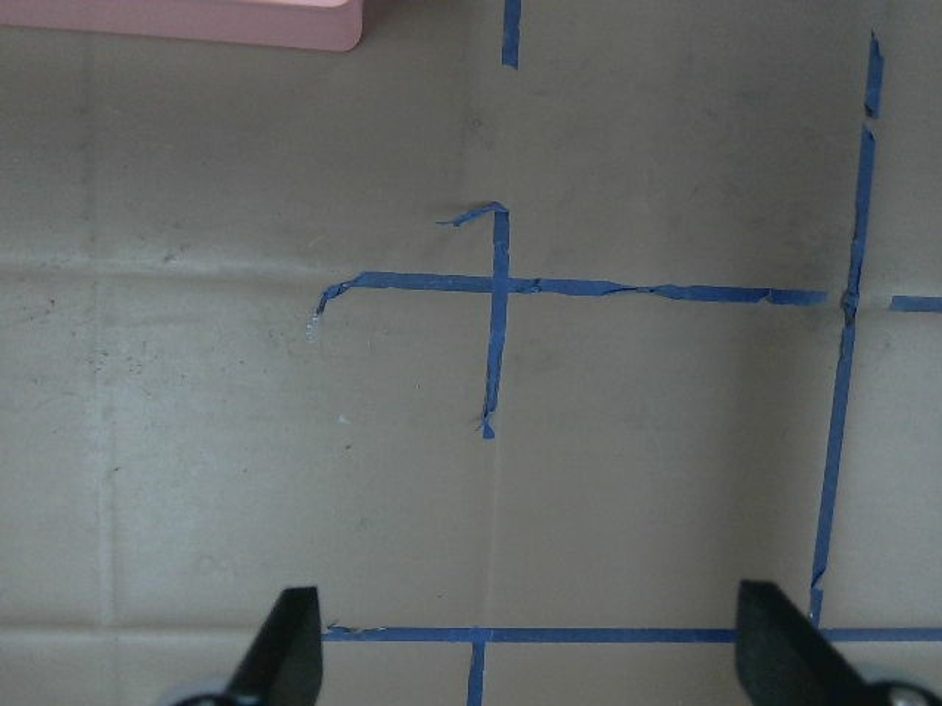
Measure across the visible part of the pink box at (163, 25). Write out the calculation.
Physical size ≈ 20.4 cm
Edges: (18, 25), (361, 25)
Size in pixels = 361 - 18 = 343 px
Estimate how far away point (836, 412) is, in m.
0.472
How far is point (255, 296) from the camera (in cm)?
43.3
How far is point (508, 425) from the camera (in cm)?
45.6
